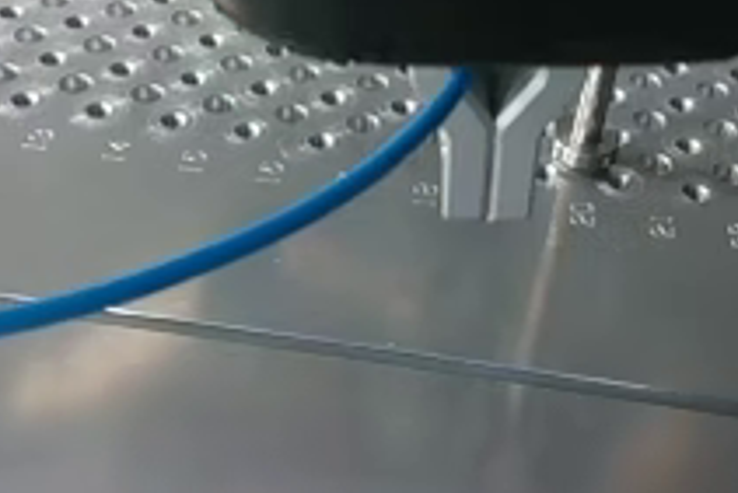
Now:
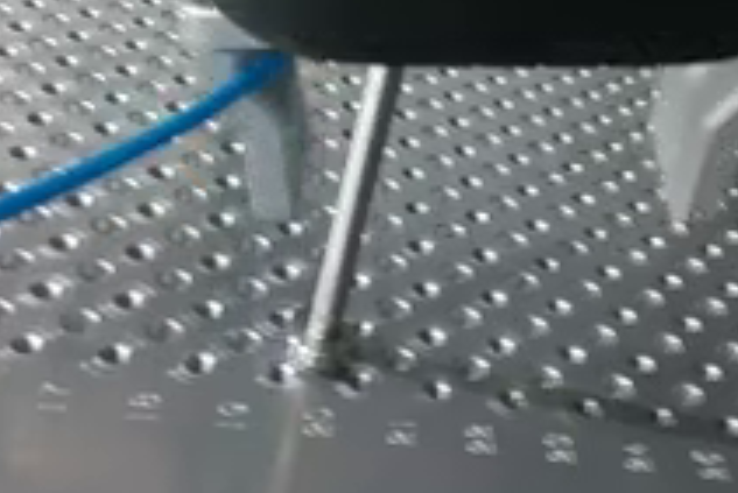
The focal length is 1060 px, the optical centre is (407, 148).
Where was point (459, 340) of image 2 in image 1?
[718, 150]
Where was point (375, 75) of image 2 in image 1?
out of view
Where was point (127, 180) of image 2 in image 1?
hidden
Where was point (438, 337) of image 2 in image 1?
[696, 146]
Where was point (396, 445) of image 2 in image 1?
[657, 237]
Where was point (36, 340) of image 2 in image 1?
[329, 138]
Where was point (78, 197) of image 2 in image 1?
hidden
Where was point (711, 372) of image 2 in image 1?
out of view
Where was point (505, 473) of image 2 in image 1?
out of view
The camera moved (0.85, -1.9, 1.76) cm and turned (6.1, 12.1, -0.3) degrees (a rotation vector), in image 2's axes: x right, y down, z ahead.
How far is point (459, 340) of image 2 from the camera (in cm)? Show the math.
Match in image 1: (718, 150)
Lens distortion: small
With the camera's turn undone = (718, 150) rotated by (-6.1, -12.1, 0.3) degrees = (486, 262)
Parallax in y = 262 - 340 = -78 px
Pixels from centre = 262 - 148 = 114 px
Depth = (focal length * move down - pixels from centre * move ahead) / parallax = (1060 * (-1.9) - 114 * 1.76) / (-78) = (-2014 - 200.64) / (-78) = -2214.64 / (-78) = 28.4 cm
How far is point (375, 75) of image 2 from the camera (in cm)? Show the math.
Match in image 1: out of view, so can't triangulate
Depth by eye: about 23.0 cm
